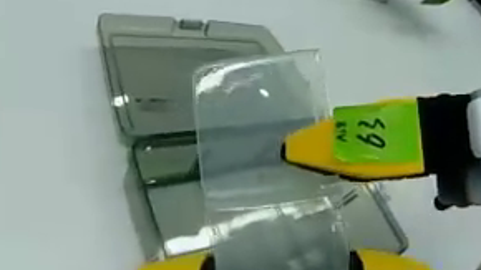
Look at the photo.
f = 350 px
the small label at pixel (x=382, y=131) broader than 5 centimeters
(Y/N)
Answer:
N
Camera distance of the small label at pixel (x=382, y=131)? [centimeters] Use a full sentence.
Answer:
Measured from the camera, the small label at pixel (x=382, y=131) is 11.5 centimeters away.
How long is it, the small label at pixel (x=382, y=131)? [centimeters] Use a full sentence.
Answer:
Along its longest axis, the small label at pixel (x=382, y=131) measures 2.9 centimeters.
